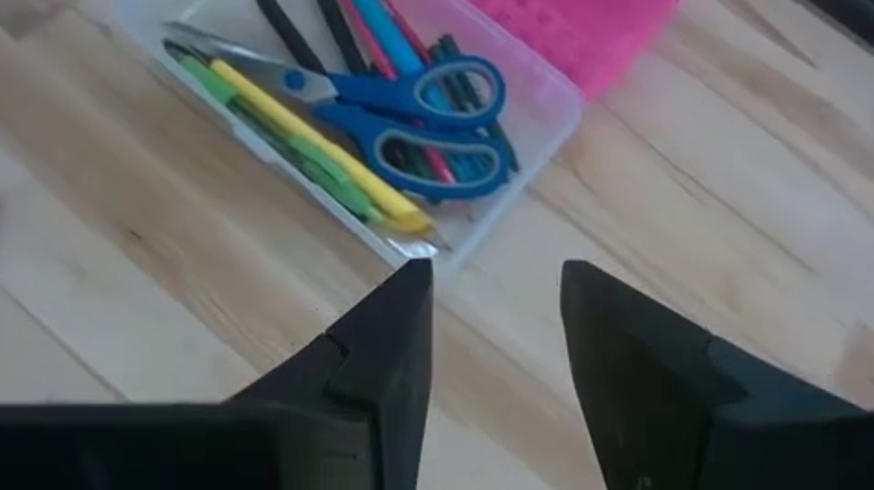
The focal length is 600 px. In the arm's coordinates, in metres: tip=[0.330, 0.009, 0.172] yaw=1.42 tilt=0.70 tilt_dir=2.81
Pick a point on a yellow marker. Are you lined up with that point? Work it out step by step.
Yellow marker: pixel (406, 219)
Spot straight below the gripper: (402, 344)
Error right in the picture ~ -0.001 m
Error up in the picture ~ 0.059 m
Picture right, in the arm's axes = (cos(yaw), sin(yaw)) = (cos(1.42), sin(1.42)) = (0.150, 0.989)
Picture up, in the arm's axes = (-sin(yaw), cos(yaw)) = (-0.989, 0.150)
Move = error right * picture right + error up * picture up = -0.001 * (0.150, 0.989) + 0.059 * (-0.989, 0.150) = (-0.059, 0.008) m
New position = tip + move = (0.330, 0.009) + (-0.059, 0.008) = (0.271, 0.017) m
Length of the move = sqrt((-0.059)**2 + 0.008**2) = 0.060 m
Lined up (within 0.02 m)? 0.060 >= 0.02, so no
